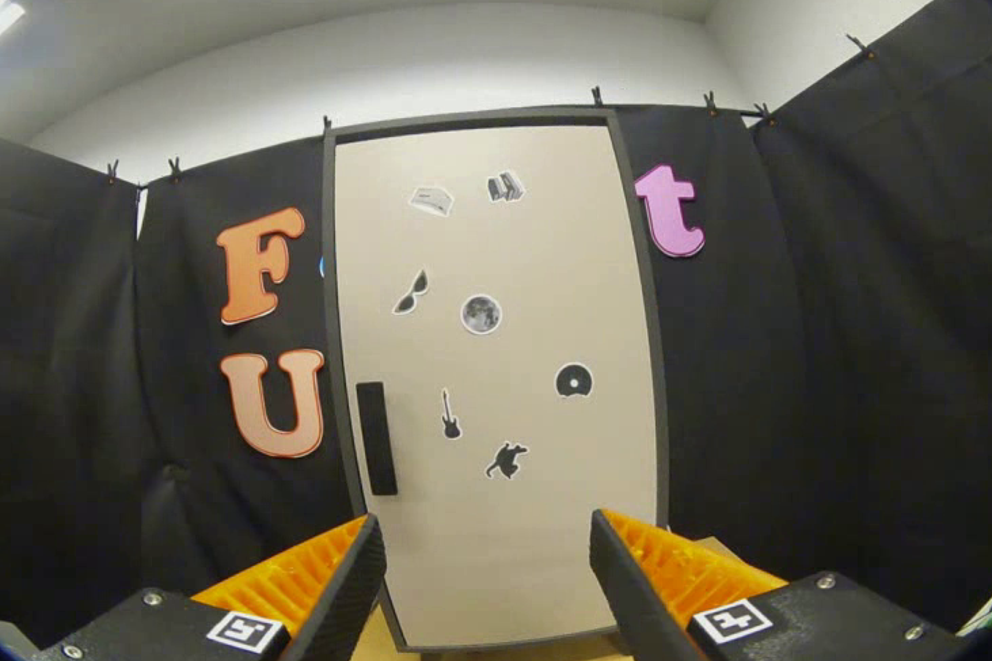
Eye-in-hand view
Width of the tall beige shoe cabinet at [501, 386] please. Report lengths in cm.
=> approx. 34.9 centimetres
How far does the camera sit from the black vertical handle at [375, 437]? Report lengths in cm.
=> approx. 44.6 centimetres
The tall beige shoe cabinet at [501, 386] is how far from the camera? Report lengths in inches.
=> approx. 18.6 inches
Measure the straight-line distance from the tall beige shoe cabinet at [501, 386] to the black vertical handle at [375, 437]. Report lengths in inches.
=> approx. 5.8 inches
